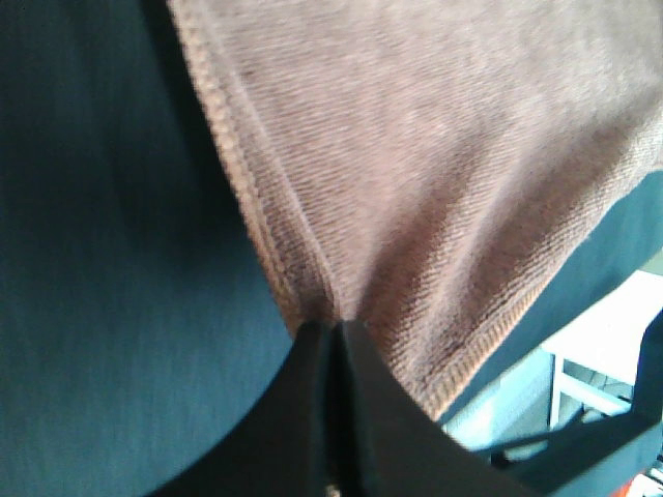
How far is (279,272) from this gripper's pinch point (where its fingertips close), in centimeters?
2.5

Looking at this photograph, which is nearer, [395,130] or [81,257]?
[81,257]

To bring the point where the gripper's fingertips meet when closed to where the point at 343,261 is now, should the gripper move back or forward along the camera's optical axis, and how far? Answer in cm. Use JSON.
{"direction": "forward", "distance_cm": 4.2}

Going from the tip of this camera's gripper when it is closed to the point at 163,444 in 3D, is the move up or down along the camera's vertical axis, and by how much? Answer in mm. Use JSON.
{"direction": "down", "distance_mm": 33}

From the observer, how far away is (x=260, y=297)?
0.165m

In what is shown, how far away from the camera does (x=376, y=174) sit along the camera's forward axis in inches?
7.00

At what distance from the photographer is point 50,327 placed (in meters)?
0.124

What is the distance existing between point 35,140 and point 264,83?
0.062 m

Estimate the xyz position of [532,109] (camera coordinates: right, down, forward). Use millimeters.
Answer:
(96, -55, 242)

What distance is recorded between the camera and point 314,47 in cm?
15.9

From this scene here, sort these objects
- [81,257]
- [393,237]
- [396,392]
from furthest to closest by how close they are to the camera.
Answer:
[393,237] → [81,257] → [396,392]

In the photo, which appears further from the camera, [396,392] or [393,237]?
[393,237]

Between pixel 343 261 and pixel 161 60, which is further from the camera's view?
pixel 343 261

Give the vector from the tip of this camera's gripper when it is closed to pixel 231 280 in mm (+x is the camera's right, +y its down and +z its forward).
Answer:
(-30, -15, 35)

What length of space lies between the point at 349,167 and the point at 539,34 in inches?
5.33

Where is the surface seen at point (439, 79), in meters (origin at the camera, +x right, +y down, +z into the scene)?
(0.043, -0.057, 0.200)

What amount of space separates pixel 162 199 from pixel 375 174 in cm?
7.4

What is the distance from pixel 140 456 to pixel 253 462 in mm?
101

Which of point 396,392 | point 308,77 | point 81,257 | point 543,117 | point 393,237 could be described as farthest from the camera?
point 543,117

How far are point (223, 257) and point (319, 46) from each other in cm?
7.2

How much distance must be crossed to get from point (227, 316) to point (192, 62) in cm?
7.5

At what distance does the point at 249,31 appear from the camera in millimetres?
143

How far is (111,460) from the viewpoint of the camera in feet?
0.470

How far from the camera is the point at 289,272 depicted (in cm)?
12.9

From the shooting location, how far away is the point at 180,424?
0.511 feet

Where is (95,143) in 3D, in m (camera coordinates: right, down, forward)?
(-0.055, -0.019, 0.121)

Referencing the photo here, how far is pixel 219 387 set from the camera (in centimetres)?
16.2
